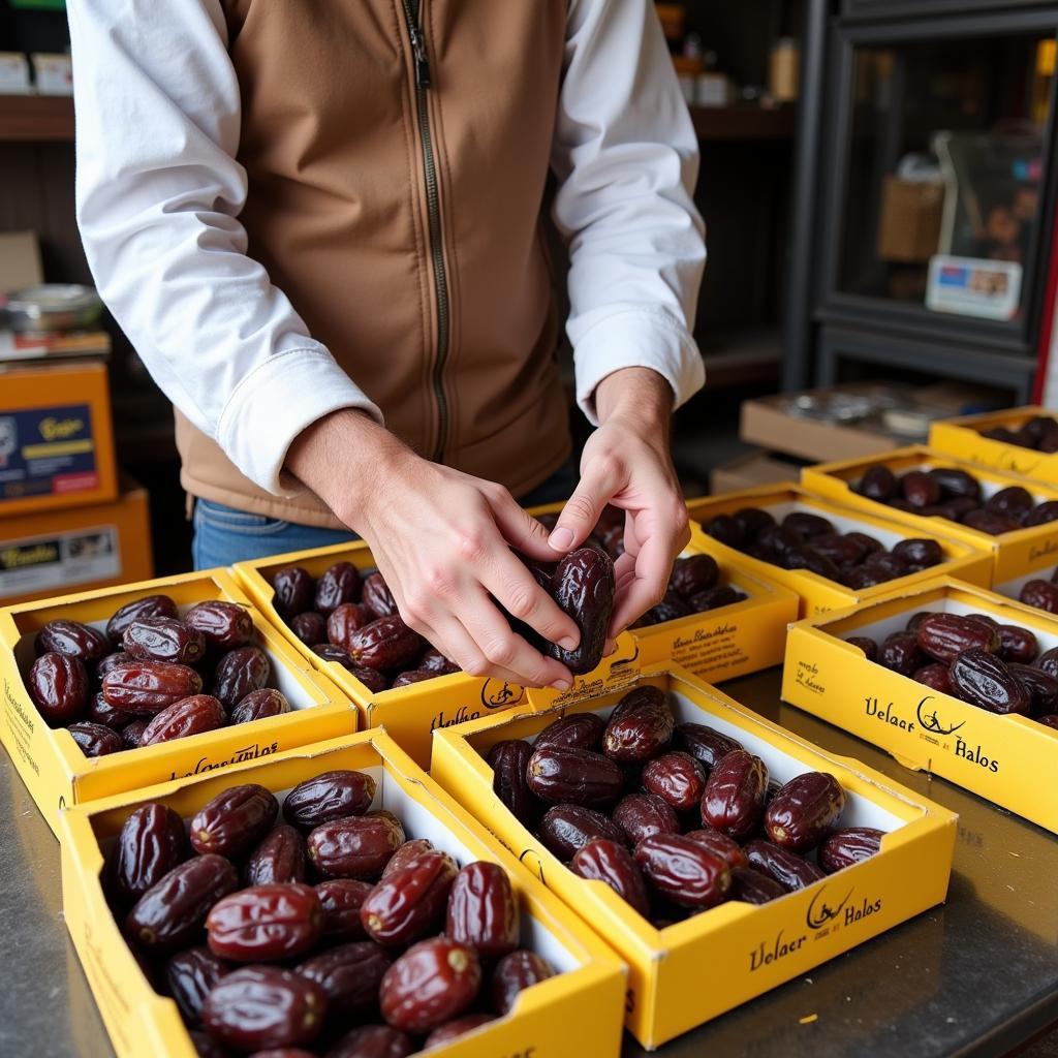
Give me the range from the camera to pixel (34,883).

77.5cm

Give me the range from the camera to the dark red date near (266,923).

67.8cm

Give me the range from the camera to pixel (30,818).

82.4cm

